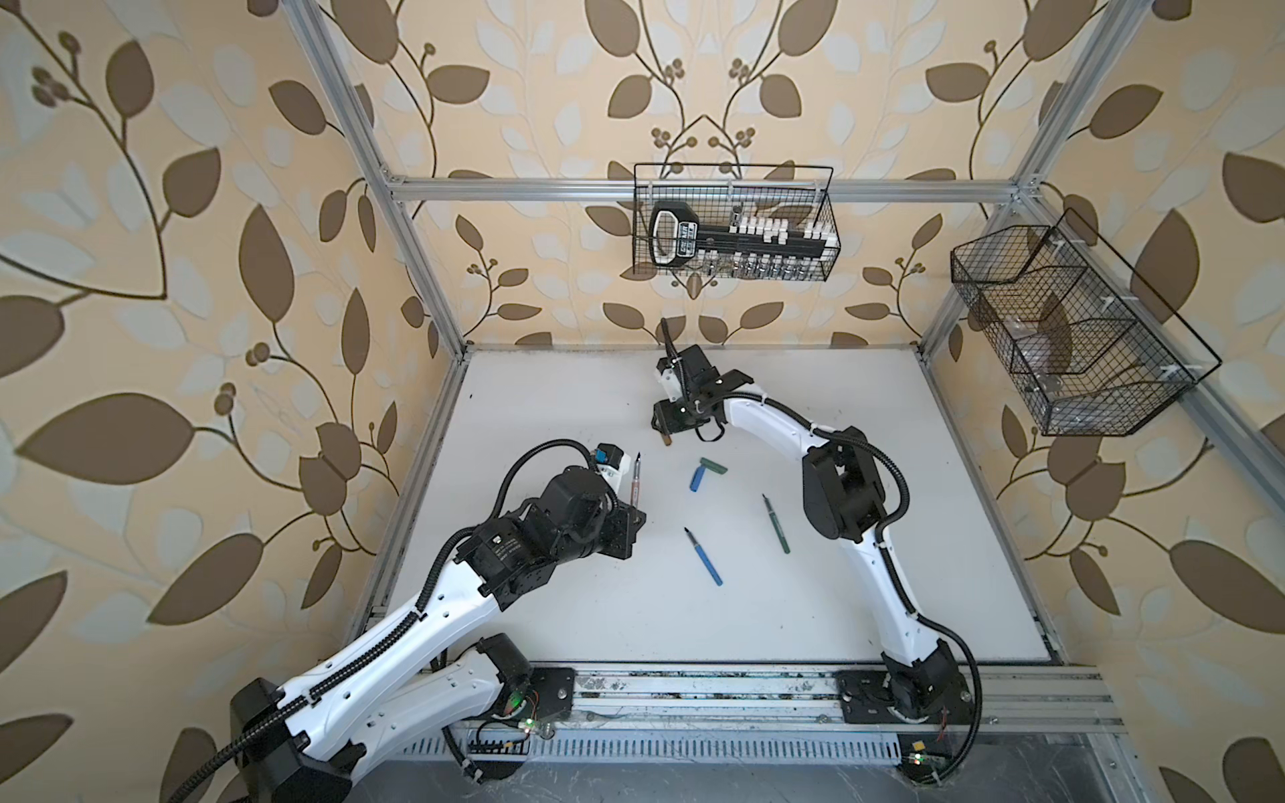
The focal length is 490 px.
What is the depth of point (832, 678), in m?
0.774
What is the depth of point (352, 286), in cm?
86.6
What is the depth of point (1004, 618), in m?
0.829
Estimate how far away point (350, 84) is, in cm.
81.5
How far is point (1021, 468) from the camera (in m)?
0.949
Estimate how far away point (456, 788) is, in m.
0.685
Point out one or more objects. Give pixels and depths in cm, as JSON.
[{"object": "aluminium frame back bar", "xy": [397, 189], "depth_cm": 93.0}, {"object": "black tool in basket", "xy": [677, 235], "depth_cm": 84.6}, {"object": "blue pen", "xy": [705, 557], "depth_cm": 88.9}, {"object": "green pen", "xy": [787, 549], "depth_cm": 89.9}, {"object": "aluminium base rail", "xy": [869, 701], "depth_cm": 74.2}]
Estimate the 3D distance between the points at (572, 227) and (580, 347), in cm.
32.9
